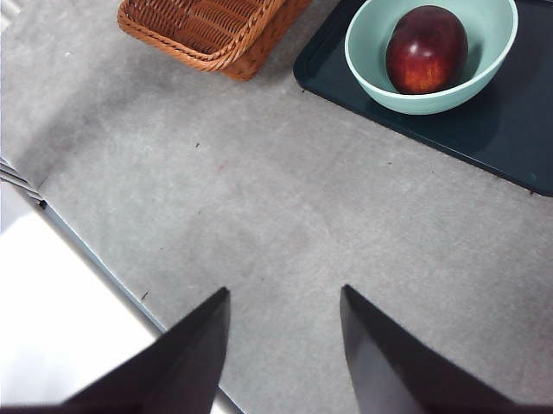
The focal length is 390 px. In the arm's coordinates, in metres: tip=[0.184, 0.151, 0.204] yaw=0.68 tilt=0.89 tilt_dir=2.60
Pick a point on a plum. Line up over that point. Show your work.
Plum: at (425, 48)
Where the gripper would land: (381, 353)
Gap right in the image ≈ 0.062 m
Gap up in the image ≈ 0.202 m
Image right, in the arm's axes = (cos(yaw), sin(yaw)) = (cos(0.68), sin(0.68)) = (0.778, 0.629)
Image up, in the arm's axes = (-sin(yaw), cos(yaw)) = (-0.629, 0.778)
Move = gap right × image right + gap up × image up = 0.062 × (0.778, 0.629) + 0.202 × (-0.629, 0.778) = (-0.079, 0.196) m
New position = tip + move = (0.184, 0.151) + (-0.079, 0.196) = (0.105, 0.347) m
Length of the move = √((-0.079)² + 0.196²) = 0.211 m
Lined up to begin with (within 0.02 m)? 0.211 ≥ 0.02, so no
